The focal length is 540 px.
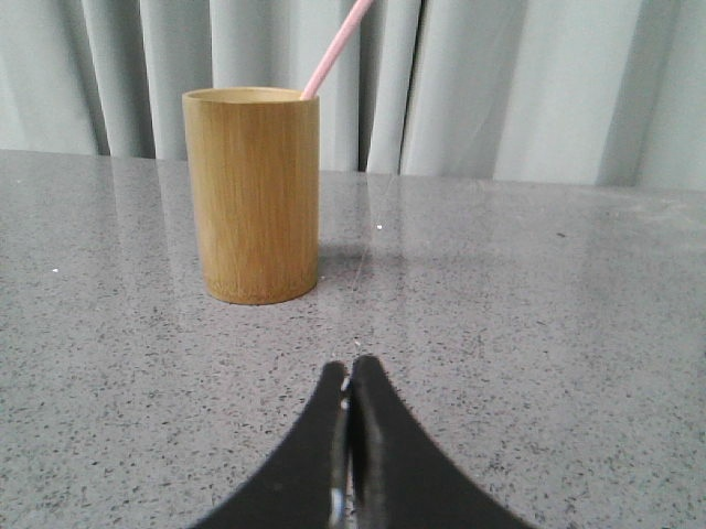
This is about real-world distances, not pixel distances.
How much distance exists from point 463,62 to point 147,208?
386 millimetres

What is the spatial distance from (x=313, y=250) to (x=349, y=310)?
0.159 feet

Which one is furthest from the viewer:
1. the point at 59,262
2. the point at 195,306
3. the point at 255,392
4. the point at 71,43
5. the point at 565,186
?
the point at 71,43

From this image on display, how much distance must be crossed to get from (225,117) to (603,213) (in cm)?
40.8

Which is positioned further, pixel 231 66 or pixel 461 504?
pixel 231 66

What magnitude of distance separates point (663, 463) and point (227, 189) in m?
0.255

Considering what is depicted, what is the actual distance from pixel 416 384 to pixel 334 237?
0.214 meters

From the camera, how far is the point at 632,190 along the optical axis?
2.066 feet

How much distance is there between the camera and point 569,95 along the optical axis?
625 millimetres

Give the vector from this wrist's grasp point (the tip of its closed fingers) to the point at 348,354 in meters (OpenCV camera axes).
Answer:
(-0.004, 0.025, 0.184)

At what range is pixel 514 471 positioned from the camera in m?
0.225

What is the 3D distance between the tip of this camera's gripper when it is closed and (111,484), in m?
0.148

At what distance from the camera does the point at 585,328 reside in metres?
0.334

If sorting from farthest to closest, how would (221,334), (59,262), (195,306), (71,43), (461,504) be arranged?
(71,43)
(59,262)
(195,306)
(221,334)
(461,504)

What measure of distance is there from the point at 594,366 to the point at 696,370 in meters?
0.054

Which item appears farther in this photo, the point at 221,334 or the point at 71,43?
the point at 71,43

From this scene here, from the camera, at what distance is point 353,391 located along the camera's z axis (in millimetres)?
96

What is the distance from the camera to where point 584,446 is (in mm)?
238

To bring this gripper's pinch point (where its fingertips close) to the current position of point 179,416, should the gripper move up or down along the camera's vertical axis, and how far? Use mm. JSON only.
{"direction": "down", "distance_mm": 44}

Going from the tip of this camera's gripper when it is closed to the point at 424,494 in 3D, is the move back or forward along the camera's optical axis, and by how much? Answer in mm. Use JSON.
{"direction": "back", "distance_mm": 49}

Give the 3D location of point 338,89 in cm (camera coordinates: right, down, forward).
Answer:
(-1.3, -19.5, 65.5)

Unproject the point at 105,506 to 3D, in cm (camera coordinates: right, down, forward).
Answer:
(-9.1, 9.5, 20.4)

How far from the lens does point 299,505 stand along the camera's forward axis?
65 millimetres

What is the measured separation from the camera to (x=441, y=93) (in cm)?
63.6

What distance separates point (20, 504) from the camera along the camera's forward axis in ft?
0.669

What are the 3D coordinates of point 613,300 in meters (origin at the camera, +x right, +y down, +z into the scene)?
(0.179, 0.033, 0.369)

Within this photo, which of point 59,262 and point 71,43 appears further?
point 71,43
